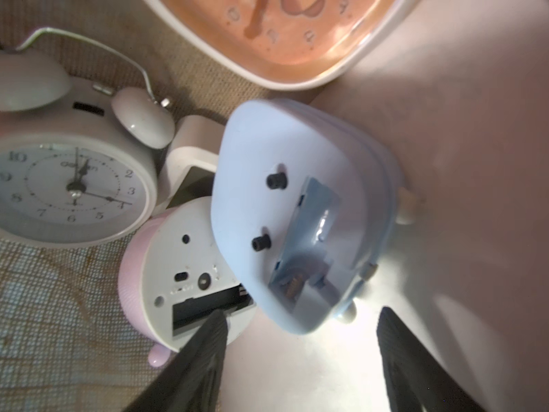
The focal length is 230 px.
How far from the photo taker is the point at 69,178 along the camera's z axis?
0.128 m

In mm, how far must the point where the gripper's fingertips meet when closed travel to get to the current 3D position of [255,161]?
72

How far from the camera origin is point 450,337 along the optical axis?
0.284ft

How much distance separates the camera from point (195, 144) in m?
0.138

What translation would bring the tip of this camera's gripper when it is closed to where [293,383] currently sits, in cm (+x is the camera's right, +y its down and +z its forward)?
(-0.1, 5.8, 5.7)

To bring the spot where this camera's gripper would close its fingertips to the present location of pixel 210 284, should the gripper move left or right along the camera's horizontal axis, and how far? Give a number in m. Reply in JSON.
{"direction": "left", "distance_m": 0.051}

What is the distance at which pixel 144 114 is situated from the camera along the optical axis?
0.125m

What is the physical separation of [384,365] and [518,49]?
0.364ft

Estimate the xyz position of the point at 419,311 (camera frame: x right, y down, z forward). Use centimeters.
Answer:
(6.3, 4.2, 9.5)

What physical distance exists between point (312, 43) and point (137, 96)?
0.306ft

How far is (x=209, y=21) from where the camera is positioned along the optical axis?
3.41 inches

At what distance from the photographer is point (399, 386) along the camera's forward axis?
0.078 meters

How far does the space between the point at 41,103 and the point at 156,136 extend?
4.3 cm

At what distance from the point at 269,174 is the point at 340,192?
0.104 ft

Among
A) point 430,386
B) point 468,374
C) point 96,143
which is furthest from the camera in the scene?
point 96,143

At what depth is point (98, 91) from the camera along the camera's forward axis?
125 mm

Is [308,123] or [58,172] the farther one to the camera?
[58,172]

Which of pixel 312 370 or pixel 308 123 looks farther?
pixel 312 370

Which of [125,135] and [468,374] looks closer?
[468,374]

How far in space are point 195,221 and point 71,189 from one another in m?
0.064

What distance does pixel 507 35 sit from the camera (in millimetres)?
66

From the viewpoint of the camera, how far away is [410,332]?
0.076m

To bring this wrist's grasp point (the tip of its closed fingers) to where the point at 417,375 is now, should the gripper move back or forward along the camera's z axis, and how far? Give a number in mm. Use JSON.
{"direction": "back", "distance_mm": 31}

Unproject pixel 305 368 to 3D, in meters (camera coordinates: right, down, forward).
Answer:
(0.020, 0.094, 0.144)

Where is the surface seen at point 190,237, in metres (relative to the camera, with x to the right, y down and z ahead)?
(-0.047, 0.016, 0.137)

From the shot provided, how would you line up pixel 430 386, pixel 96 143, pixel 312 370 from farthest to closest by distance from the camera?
1. pixel 312 370
2. pixel 96 143
3. pixel 430 386

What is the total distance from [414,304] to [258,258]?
0.071 metres
